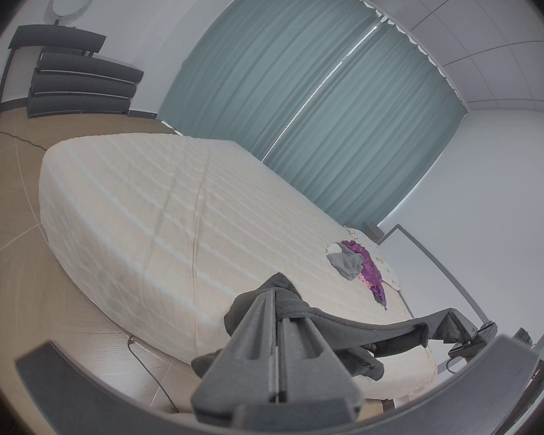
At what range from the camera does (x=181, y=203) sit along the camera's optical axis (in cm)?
42.1

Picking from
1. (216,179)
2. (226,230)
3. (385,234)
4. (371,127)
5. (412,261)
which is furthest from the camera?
(385,234)

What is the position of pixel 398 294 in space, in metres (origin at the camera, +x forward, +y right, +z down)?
(1.086, 1.064, 0.661)

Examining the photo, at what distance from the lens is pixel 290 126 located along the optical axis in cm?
160.2

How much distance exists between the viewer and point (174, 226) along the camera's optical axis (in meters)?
0.354

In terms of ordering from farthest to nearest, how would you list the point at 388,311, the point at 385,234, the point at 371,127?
the point at 385,234 → the point at 371,127 → the point at 388,311

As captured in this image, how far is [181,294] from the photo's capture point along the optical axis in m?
0.263

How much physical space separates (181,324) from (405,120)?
2436 mm

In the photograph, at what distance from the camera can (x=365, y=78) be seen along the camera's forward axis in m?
1.252

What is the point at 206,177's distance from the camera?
0.615 meters

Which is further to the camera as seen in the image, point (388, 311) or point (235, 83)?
point (235, 83)

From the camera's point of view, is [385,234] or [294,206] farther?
[385,234]

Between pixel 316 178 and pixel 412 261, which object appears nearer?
pixel 412 261

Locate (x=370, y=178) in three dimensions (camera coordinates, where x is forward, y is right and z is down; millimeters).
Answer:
(1709, 1164, -460)

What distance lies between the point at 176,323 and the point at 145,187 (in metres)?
0.338

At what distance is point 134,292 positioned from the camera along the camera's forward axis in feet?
0.793

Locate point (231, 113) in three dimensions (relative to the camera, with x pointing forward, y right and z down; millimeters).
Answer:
(1625, -472, -1176)

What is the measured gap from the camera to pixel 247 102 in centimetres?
155.3

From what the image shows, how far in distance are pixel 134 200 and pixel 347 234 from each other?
166.7cm

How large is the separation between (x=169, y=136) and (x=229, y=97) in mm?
1309

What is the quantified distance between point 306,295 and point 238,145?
139.4 cm

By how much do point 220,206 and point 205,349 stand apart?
1.357 ft

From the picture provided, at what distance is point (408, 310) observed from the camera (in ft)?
3.047
